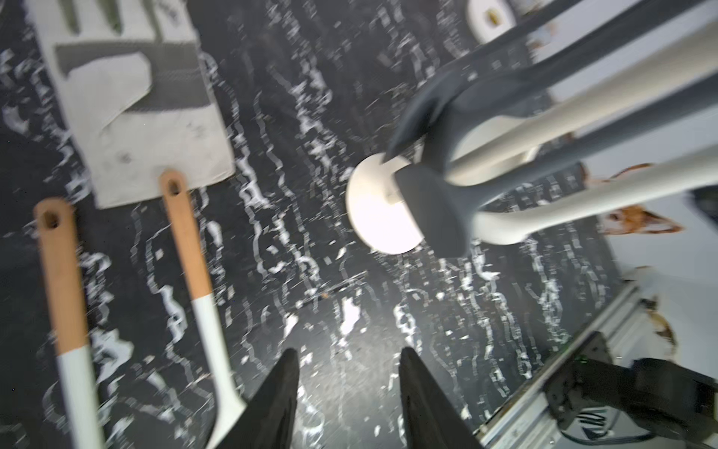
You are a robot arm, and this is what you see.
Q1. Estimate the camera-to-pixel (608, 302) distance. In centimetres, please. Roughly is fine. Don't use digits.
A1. fifty-three centimetres

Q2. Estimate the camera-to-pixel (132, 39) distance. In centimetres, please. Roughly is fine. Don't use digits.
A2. twenty-seven centimetres

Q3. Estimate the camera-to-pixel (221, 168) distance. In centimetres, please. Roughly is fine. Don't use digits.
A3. twenty-eight centimetres

